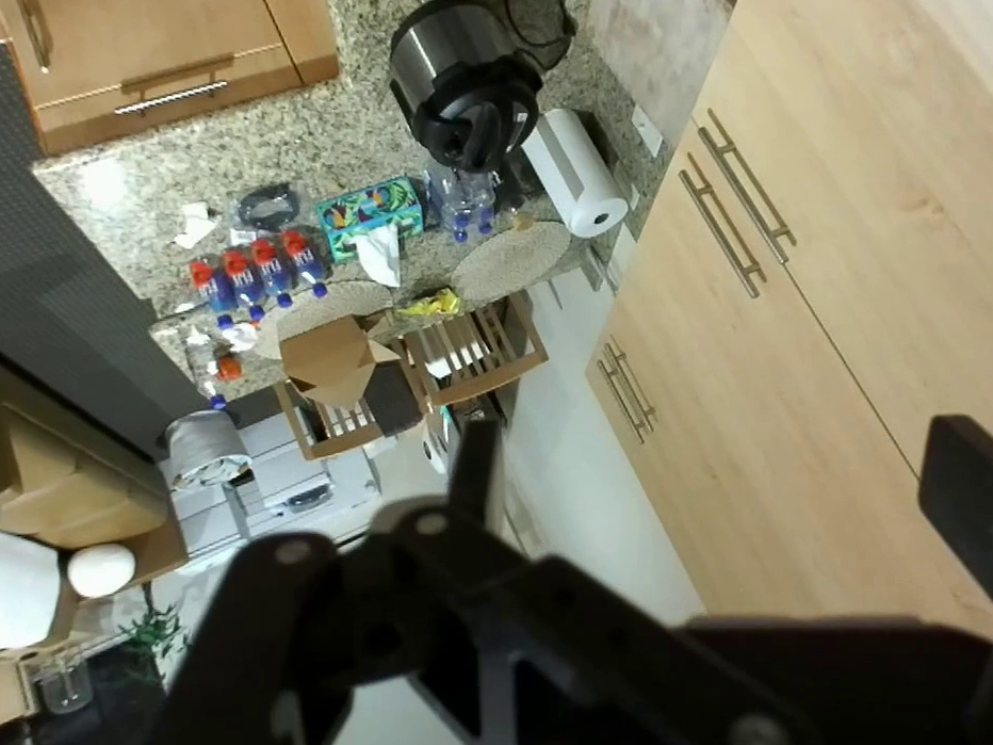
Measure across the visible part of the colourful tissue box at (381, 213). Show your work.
True span ≈ 22.7 cm
Edges: (326, 234), (420, 199)
Apparent span = √((420 - 326)² + (234 - 199)²) = 100 px
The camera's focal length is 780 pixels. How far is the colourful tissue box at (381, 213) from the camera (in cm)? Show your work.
Depth = focal length · true span / apparent span = 780 · 22.7 / 100 = 177.1 cm
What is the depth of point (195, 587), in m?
4.725
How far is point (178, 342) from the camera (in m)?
1.829
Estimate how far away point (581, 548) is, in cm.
368.6
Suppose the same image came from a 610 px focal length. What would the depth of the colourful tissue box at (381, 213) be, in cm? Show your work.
Depth = focal length · true span / apparent span = 610 · 22.7 / 100 = 138.5 cm
